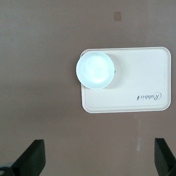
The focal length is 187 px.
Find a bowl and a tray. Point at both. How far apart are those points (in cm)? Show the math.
Bowl: pixel (96, 68), depth ~ 61.4 cm
Tray: pixel (145, 84), depth ~ 64.0 cm
Offset in the image plane ~ 17.4 cm
Depth offset = 64.0 - 61.4 = 2.6 cm
Straight-line distance = sqrt(offset in the image plane**2 + depth offset**2) = sqrt(17.4**2 + 2.6**2) = 17.6 cm
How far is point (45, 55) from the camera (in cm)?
62.4
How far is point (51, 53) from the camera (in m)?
0.624
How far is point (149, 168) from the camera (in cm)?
67.5
